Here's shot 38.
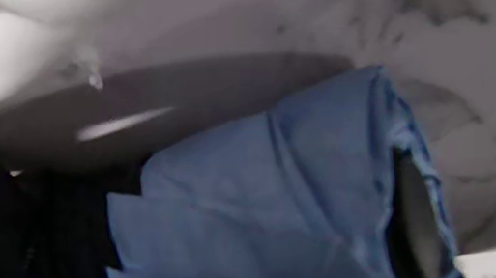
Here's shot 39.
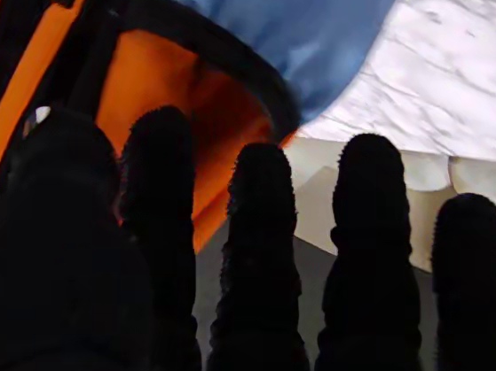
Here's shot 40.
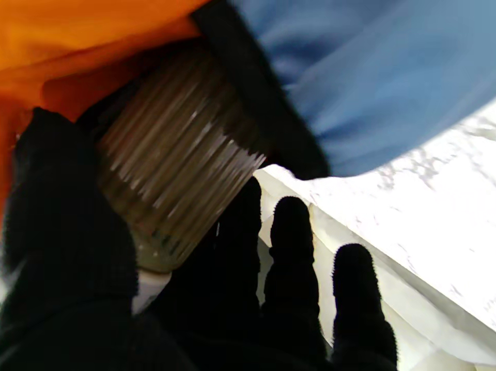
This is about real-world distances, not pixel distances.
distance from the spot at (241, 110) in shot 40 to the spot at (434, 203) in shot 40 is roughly 227 mm
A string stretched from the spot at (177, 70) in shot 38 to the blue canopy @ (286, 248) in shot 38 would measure 37 mm.
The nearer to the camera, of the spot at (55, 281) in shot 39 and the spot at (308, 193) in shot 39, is the spot at (55, 281) in shot 39.
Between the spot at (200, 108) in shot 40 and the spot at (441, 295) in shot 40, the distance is 616 mm.
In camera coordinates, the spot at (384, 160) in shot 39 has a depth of 134 mm.
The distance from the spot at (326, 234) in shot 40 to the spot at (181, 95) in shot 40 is 647 mm.
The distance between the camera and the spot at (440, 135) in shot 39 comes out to 464 mm.
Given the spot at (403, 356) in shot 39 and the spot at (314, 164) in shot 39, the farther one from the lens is the spot at (314, 164) in shot 39.
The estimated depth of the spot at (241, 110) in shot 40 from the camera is 96 mm.
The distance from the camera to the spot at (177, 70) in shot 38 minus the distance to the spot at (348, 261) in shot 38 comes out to 22 mm.
